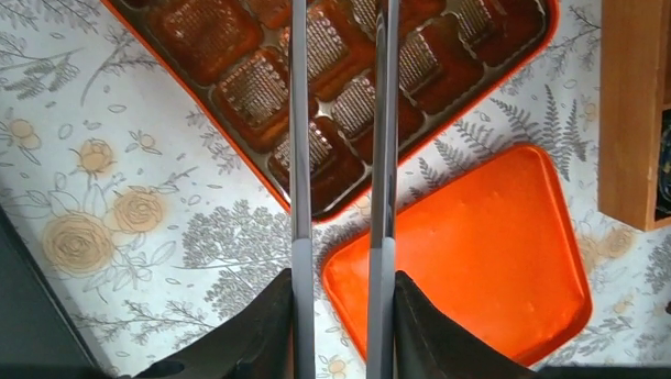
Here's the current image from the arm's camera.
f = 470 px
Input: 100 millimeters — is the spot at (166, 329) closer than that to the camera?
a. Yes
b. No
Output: b.
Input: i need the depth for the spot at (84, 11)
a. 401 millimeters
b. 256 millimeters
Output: b.
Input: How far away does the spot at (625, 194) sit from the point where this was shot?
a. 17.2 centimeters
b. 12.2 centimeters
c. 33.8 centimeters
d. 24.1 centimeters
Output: c.
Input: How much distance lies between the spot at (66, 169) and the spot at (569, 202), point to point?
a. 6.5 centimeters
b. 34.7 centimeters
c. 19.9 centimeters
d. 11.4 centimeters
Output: b.
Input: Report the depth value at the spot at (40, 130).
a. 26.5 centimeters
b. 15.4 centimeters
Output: a.
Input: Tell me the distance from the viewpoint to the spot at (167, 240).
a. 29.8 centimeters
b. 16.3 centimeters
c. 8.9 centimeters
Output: a.
